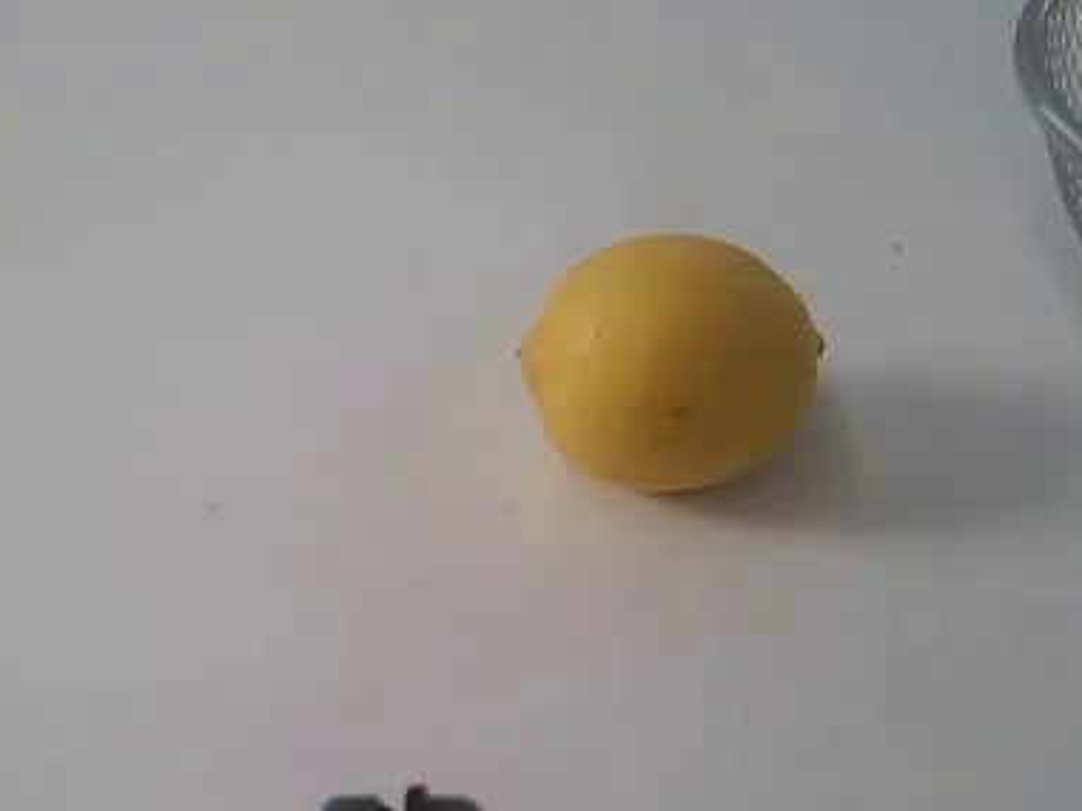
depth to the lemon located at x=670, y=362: 281 millimetres
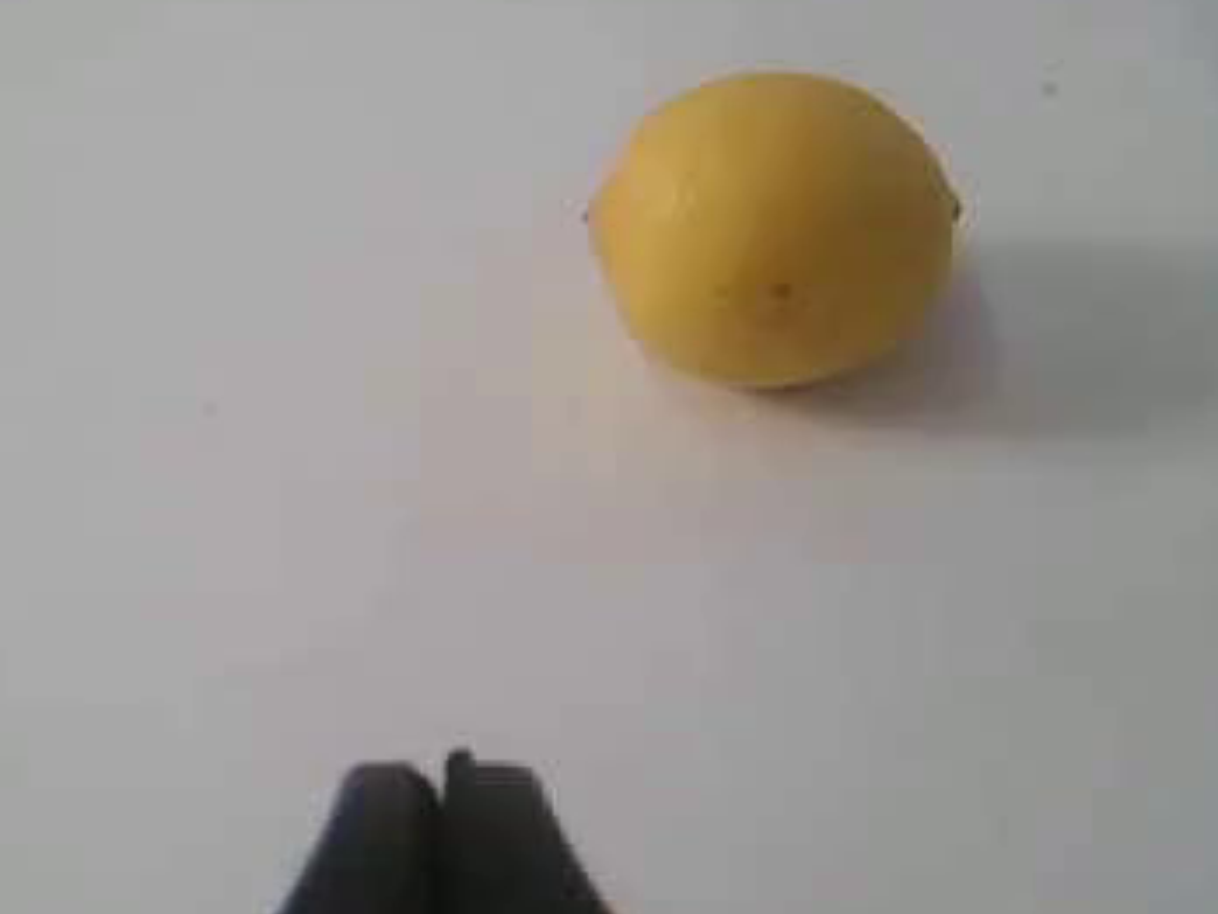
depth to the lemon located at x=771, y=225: 281 millimetres
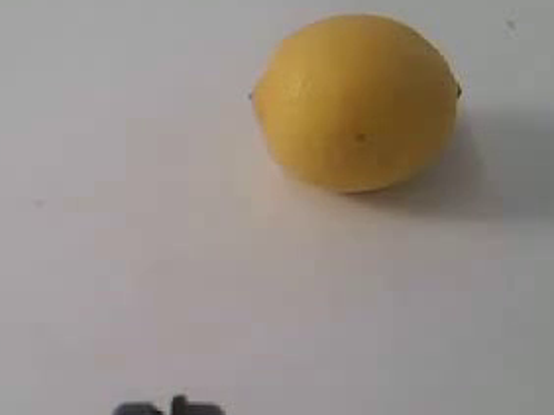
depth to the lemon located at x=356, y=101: 281 millimetres
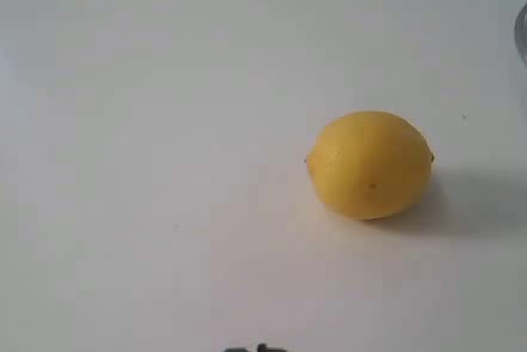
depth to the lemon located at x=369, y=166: 281 millimetres
